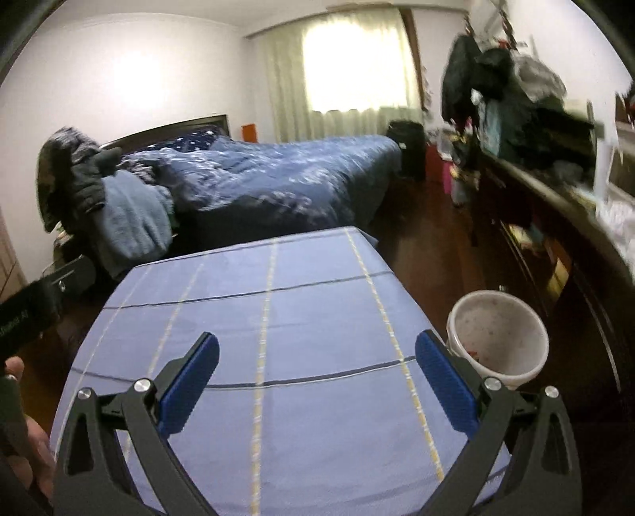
Query: The lilac-blue striped cloth seen at x=270, y=337 and the round white plastic bin seen at x=497, y=337: which of them is farther from the lens?
(1) the round white plastic bin
(2) the lilac-blue striped cloth
Result: (1) the round white plastic bin
Query: Is point x=259, y=66 in front of point x=186, y=100, as seen from the camera?
(1) Yes
(2) No
Result: (2) No
Query: what is distance between the round white plastic bin seen at x=497, y=337 and the lilac-blue striped cloth seen at x=270, y=337
(1) 0.281 metres
(2) 0.913 metres
(3) 0.507 metres
Result: (3) 0.507 metres
Query: I need the actual distance from point x=347, y=240 to point x=284, y=197, not the on-screen one.
(1) 0.145 metres
(2) 0.039 metres
(3) 0.280 metres
(4) 0.076 metres
Result: (3) 0.280 metres
